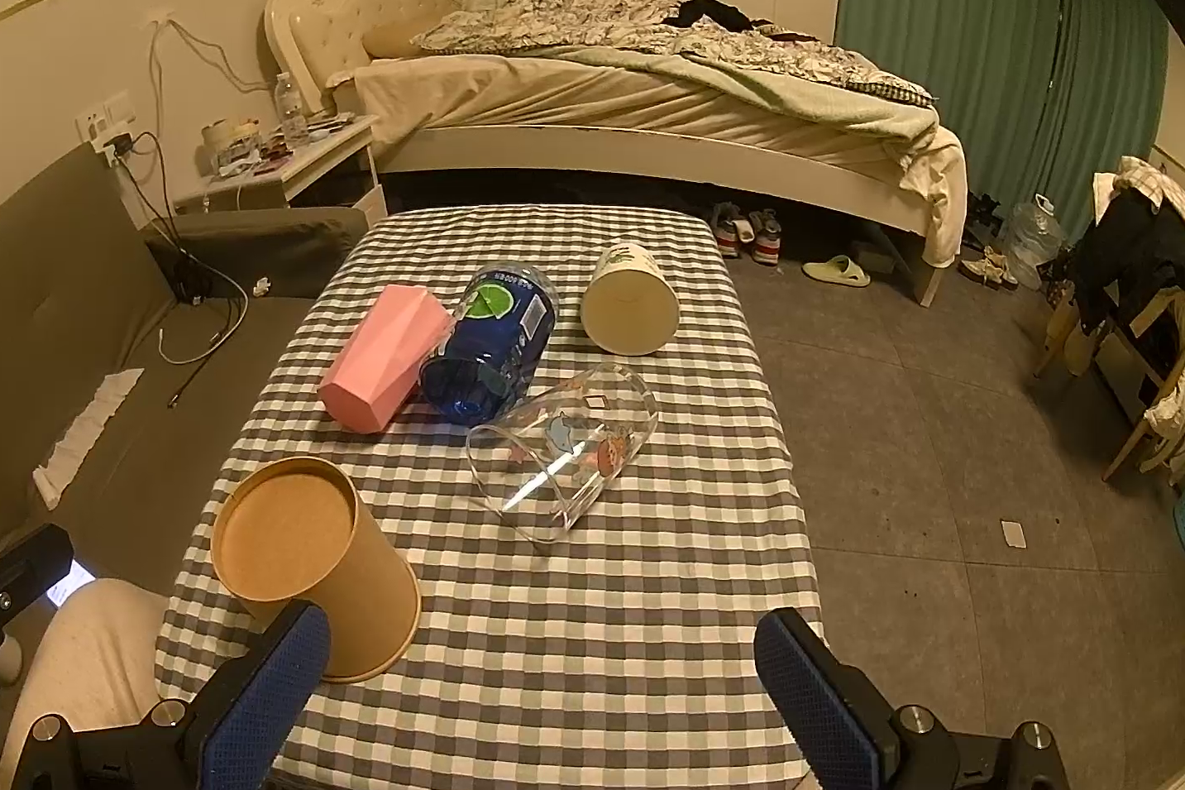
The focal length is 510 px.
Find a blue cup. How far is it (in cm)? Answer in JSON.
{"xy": [488, 356], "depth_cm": 29.5}
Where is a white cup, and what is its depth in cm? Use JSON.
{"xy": [628, 302], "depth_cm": 34.9}
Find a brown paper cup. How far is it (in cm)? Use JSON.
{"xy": [314, 558], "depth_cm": 19.3}
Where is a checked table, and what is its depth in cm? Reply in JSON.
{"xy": [628, 649], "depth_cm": 24.4}
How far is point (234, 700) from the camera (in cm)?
6.5
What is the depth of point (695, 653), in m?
0.240
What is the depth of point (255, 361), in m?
0.719
